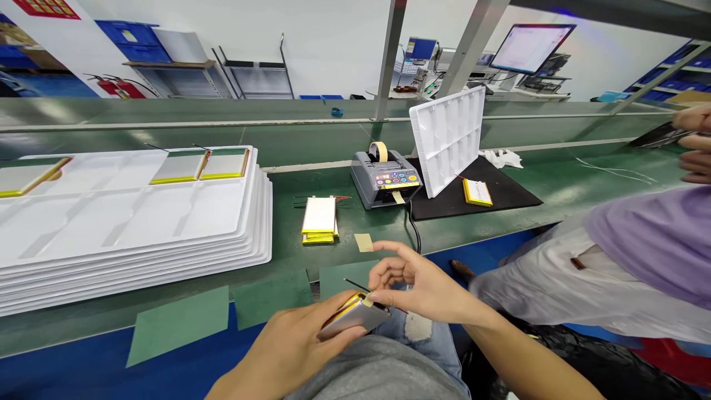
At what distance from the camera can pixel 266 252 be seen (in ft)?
1.129

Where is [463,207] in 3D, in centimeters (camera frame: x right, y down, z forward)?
(27.9, 3.1, 48.4)

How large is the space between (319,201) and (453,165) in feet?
1.430

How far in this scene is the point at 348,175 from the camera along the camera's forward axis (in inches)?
21.78

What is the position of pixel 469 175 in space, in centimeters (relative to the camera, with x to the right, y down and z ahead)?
(37.0, -11.0, 60.5)

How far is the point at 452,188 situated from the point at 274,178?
0.541 m

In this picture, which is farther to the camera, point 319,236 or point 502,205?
point 502,205

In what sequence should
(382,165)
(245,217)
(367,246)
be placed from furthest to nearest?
1. (382,165)
2. (245,217)
3. (367,246)

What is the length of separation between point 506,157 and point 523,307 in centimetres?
68.0

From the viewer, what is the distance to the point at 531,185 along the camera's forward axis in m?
0.619

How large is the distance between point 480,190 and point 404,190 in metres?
0.293

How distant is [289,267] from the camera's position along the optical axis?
0.337 m

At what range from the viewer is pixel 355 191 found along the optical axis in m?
0.503

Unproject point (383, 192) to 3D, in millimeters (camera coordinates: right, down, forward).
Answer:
(42, -18, 363)

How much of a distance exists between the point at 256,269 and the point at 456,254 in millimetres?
1378

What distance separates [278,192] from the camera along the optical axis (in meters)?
0.472

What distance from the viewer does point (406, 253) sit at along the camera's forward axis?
205 mm

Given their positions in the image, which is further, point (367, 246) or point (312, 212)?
point (312, 212)

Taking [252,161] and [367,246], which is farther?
[252,161]

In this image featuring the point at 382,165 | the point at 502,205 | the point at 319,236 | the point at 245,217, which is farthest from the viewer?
the point at 502,205

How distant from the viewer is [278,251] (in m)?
0.357

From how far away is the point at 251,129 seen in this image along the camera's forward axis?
2.408 feet

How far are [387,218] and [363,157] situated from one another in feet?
0.686
